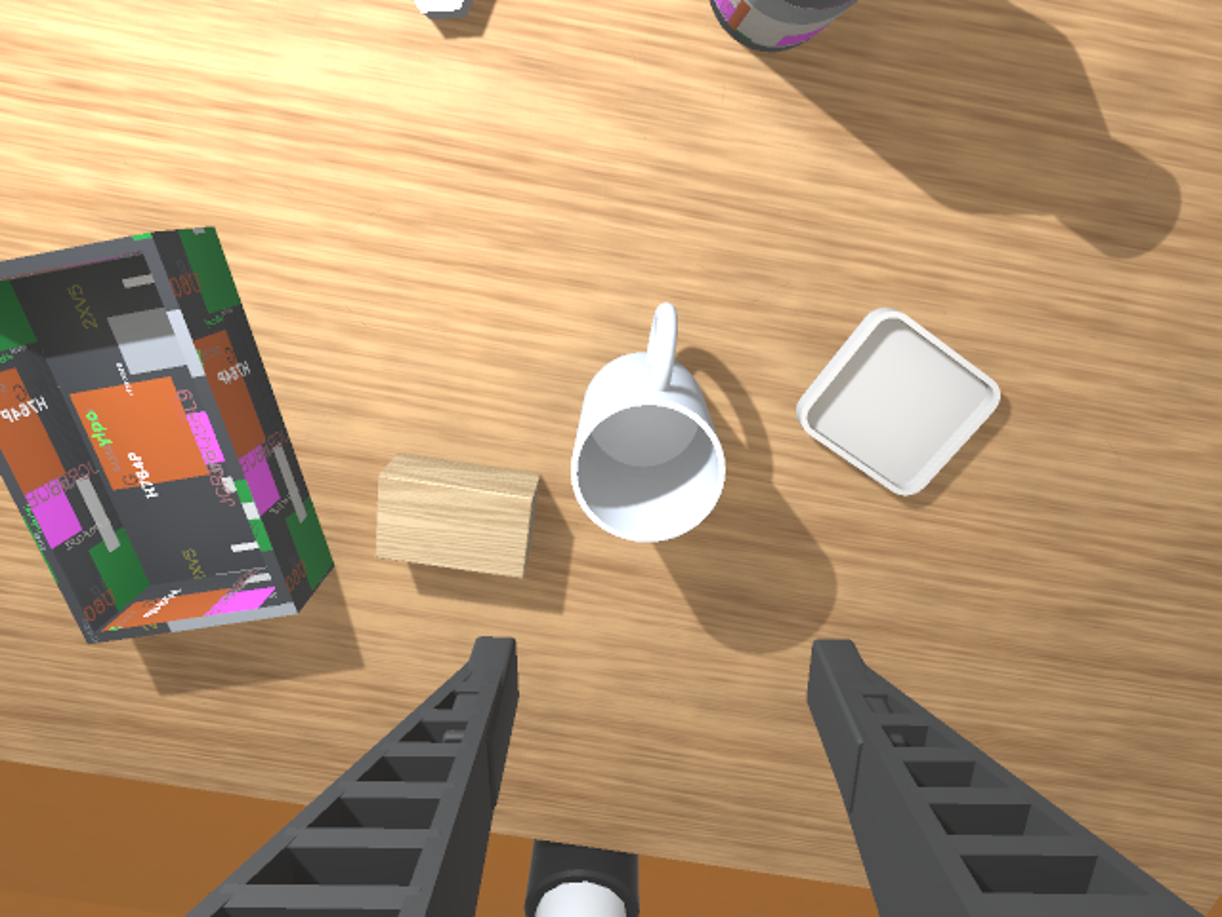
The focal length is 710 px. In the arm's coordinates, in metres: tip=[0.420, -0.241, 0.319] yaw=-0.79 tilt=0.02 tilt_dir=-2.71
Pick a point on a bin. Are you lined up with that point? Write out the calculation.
Bin: pixel (147, 440)
Spot straight below the gripper: (641, 376)
Offset right in the picture ≈ -0.303 m
Offset up in the picture ≈ -0.042 m
Picture right, in the arm's axes = (cos(yaw), sin(yaw)) = (cos(-0.79), sin(-0.79)) = (0.704, -0.710)
Picture up, in the arm's axes = (-sin(yaw), cos(yaw)) = (0.710, 0.704)
Move = offset right × picture right + offset up × picture up = -0.303 × (0.704, -0.710) + (-0.042) × (0.710, 0.704) = (-0.243, 0.186) m
Target = tip + move = (0.420, -0.241) + (-0.243, 0.186) = (0.177, -0.055) m
Length of the move = √((-0.243)² + 0.186²) = 0.306 m
Lined up (within 0.02 m)? 0.306 ≥ 0.02, so no
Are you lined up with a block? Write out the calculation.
Block: pixel (455, 514)
Spot straight below the gripper: (641, 376)
Offset right in the picture ≈ -0.108 m
Offset up in the picture ≈ -0.073 m
Picture right, in the arm's axes = (cos(yaw), sin(yaw)) = (cos(-0.79), sin(-0.79)) = (0.704, -0.710)
Picture up, in the arm's axes = (-sin(yaw), cos(yaw)) = (0.710, 0.704)
Move = offset right × picture right + offset up × picture up = -0.108 × (0.704, -0.710) + (-0.073) × (0.710, 0.704) = (-0.128, 0.025) m
Target = tip + move = (0.420, -0.241) + (-0.128, 0.025) = (0.292, -0.216) m
Length of the move = √((-0.128)² + 0.025²) = 0.130 m
Lined up (within 0.02 m)? 0.130 ≥ 0.02, so no
